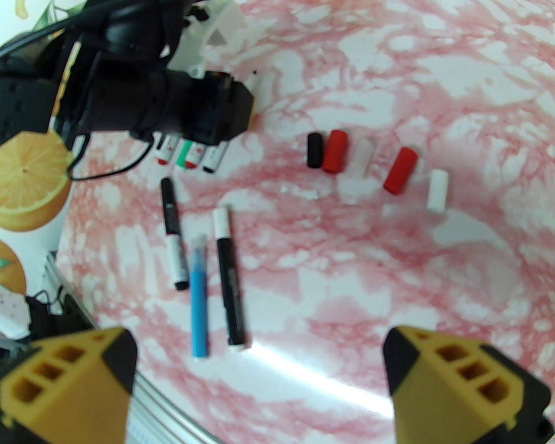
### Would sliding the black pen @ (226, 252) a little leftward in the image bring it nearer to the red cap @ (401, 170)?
no

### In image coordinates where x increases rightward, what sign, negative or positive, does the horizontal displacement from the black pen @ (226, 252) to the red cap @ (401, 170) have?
positive

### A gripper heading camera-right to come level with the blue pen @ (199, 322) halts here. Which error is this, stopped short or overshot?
overshot

